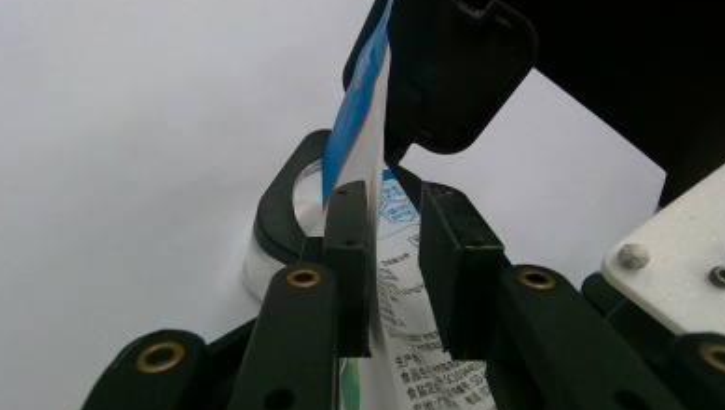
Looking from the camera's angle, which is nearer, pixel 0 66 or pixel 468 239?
pixel 468 239

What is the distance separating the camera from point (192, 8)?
334 mm

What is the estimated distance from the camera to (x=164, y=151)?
0.259 meters

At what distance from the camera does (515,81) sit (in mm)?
179

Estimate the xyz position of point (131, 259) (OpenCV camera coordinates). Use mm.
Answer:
(-127, 30, 219)

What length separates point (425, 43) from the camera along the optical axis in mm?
180

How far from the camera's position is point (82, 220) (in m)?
0.221

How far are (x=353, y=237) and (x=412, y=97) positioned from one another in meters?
0.131

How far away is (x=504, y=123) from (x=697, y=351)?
14.27 inches

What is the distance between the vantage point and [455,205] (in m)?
0.094

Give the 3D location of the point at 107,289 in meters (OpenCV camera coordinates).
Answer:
(-0.134, 0.044, 0.207)

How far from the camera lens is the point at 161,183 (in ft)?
0.812

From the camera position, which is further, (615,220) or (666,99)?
(666,99)

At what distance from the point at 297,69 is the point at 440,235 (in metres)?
0.287

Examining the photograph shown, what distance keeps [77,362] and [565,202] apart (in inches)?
14.83

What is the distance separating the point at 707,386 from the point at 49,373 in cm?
23.6

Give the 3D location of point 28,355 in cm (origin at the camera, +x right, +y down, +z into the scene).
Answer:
(-15.5, 7.0, 18.3)

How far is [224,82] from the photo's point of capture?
0.305 meters

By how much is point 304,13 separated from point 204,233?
0.244 metres

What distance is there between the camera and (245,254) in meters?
0.242

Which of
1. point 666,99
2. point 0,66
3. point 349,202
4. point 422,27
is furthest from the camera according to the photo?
point 666,99

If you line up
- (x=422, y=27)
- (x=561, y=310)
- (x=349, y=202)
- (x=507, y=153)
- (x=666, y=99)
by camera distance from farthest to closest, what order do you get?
(x=666, y=99)
(x=507, y=153)
(x=422, y=27)
(x=349, y=202)
(x=561, y=310)

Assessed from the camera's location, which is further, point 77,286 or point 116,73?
point 116,73
